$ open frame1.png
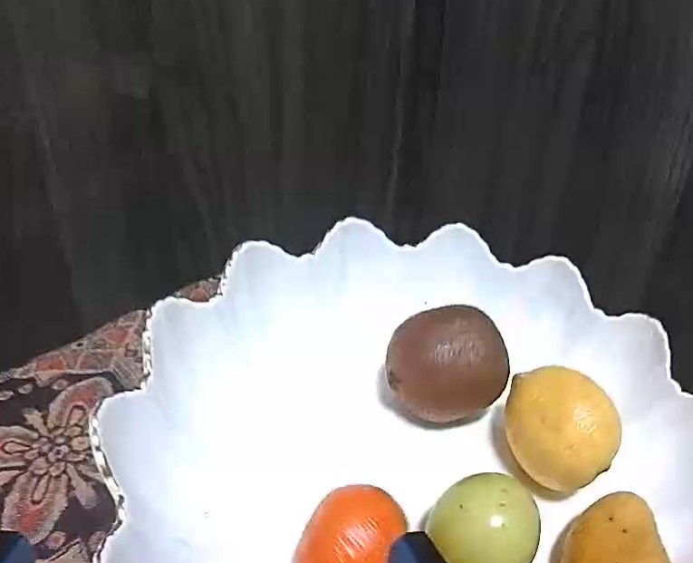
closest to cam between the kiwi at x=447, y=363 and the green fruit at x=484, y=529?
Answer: The green fruit.
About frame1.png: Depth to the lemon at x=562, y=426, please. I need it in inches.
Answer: 8.9 inches.
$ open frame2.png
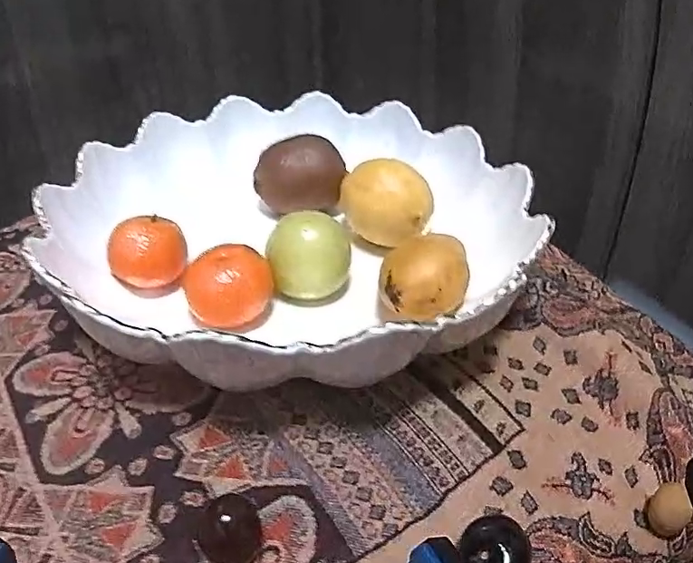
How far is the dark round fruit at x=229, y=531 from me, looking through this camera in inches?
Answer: 7.1 inches.
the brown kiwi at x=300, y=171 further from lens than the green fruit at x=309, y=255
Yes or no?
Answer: Yes.
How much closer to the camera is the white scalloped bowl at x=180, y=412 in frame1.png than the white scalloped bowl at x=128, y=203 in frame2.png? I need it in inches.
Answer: 4.9 inches.
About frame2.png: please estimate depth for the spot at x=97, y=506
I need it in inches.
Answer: 7.9 inches.
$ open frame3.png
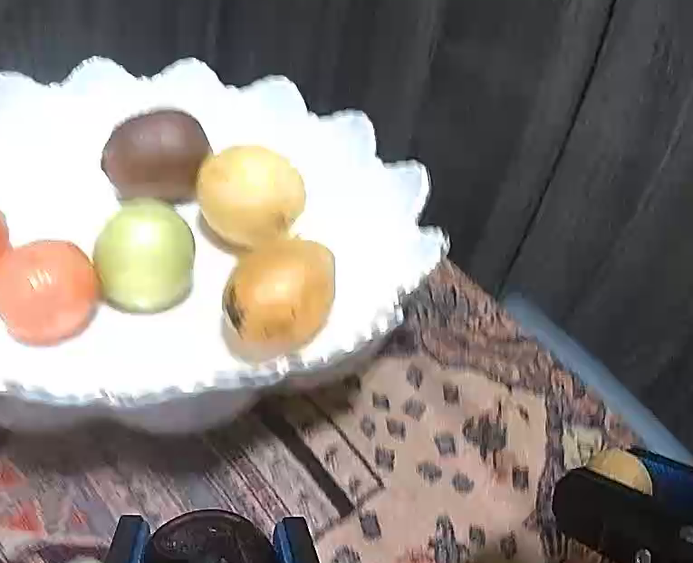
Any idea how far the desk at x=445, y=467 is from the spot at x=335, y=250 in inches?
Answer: 4.8 inches.
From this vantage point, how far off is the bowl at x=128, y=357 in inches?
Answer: 8.6 inches.
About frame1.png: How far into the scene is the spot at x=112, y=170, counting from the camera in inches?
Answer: 14.0 inches.
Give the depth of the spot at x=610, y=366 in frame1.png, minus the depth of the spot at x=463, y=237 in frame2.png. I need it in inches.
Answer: -2.4 inches.
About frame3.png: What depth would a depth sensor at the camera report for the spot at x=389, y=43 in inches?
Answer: 16.4 inches.
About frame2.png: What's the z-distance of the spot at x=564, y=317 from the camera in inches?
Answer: 11.6 inches.
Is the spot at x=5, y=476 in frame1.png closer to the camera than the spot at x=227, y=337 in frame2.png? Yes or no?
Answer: No.
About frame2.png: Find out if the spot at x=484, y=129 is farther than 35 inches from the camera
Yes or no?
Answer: No.
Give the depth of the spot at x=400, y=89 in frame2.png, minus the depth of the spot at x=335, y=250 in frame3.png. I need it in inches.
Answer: 10.5 inches.
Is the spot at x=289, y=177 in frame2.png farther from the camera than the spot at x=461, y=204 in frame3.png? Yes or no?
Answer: No.
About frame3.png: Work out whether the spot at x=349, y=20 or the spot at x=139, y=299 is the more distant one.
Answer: The spot at x=349, y=20.
